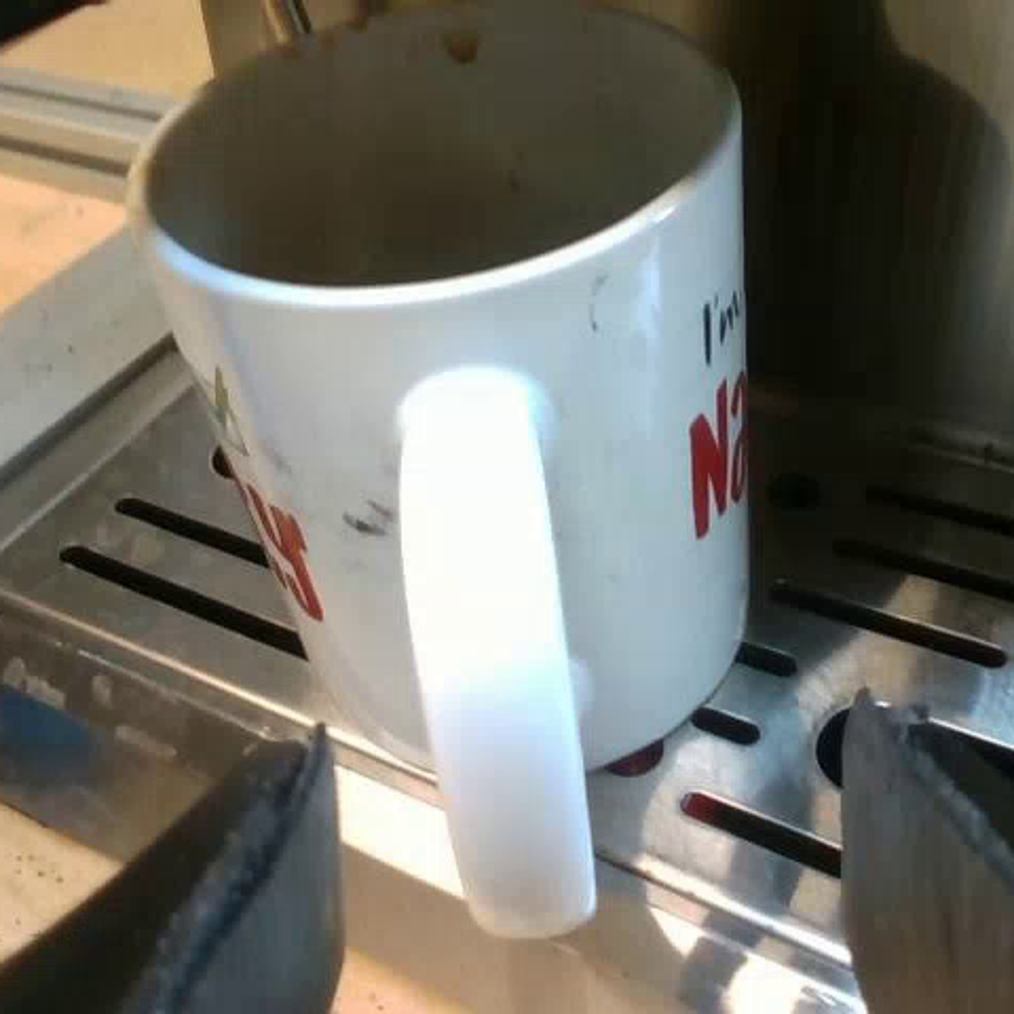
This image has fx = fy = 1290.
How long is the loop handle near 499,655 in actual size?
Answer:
6.8 centimetres.
